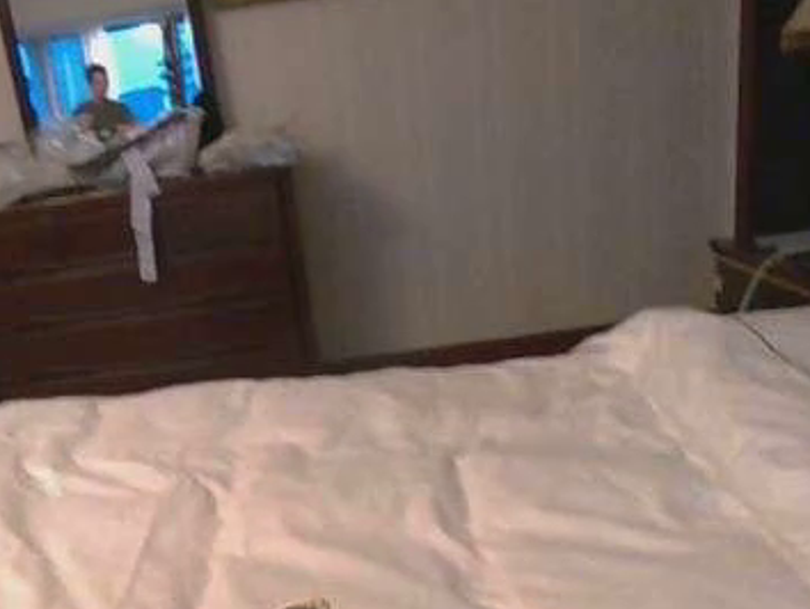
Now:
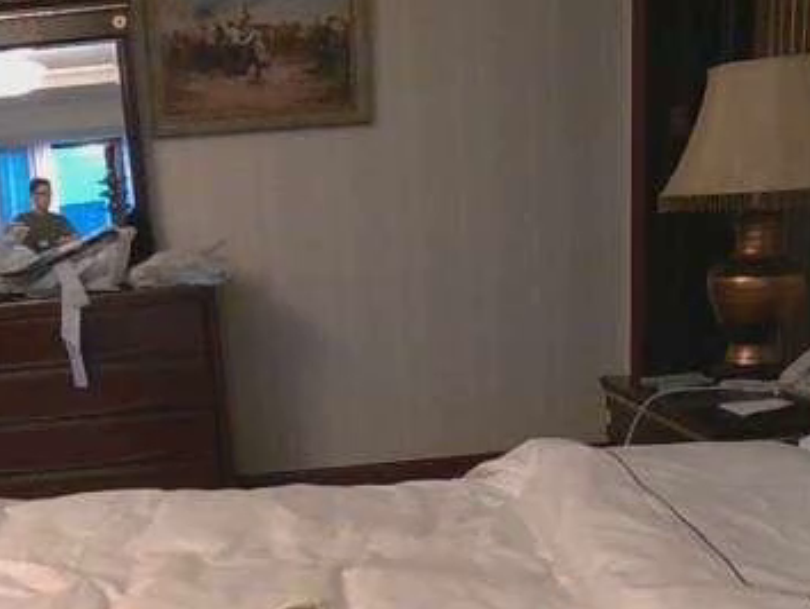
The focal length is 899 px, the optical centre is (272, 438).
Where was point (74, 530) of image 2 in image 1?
[170, 425]
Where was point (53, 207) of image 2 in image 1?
[111, 94]
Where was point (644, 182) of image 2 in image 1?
[754, 17]
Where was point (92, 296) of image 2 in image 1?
[162, 184]
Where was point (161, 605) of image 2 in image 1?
[269, 500]
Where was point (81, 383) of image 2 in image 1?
[154, 275]
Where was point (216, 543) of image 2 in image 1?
[317, 434]
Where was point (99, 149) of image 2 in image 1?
[154, 29]
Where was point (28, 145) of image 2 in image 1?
[83, 29]
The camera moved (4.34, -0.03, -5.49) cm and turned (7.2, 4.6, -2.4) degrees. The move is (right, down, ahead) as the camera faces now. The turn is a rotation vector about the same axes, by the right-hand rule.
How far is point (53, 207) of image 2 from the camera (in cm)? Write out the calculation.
Same point in image 1: (111, 94)
Lens distortion: small
With the camera's turn undone = (111, 94) rotated by (-7.2, -4.6, 2.4) degrees = (55, 206)
Disparity in x = 55 - 53 = 2 px, too small to triangulate
Estimated depth ≈ 332.1 cm
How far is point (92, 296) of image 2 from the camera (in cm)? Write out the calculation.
Same point in image 1: (162, 184)
Lens distortion: small
With the camera's turn undone = (162, 184) rotated by (-7.2, -4.6, 2.4) degrees = (100, 294)
Disparity in x = 100 - 92 = 8 px, too small to triangulate
Estimated depth ≈ 297.0 cm
